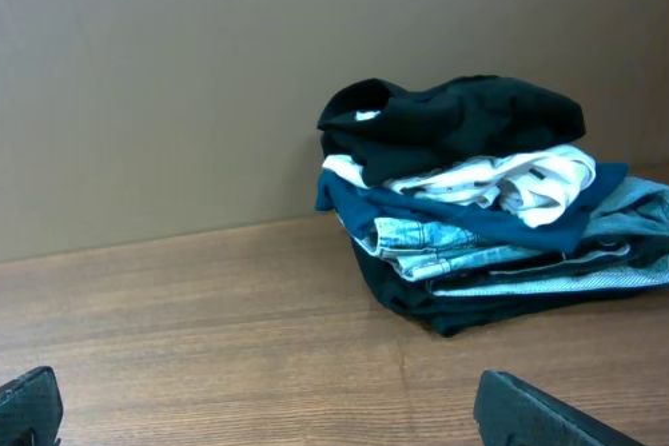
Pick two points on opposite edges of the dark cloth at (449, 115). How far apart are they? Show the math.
Physical size ≈ 21.9 cm
Edges: (323, 142), (555, 93)
Apparent size = sqrt((555 - 323)^2 + (142 - 93)^2) = 237 px
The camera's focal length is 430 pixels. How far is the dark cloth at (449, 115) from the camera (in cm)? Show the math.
Distance = focal length * physical size / apparent size = 430 * 21.9 / 237 = 39.7 cm
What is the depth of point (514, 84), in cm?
39.3
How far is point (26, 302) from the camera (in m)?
0.55
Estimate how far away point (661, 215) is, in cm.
35.9
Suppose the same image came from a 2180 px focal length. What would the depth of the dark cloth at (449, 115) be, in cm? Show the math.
Distance = focal length * physical size / apparent size = 2180 * 21.9 / 237 = 201.4 cm
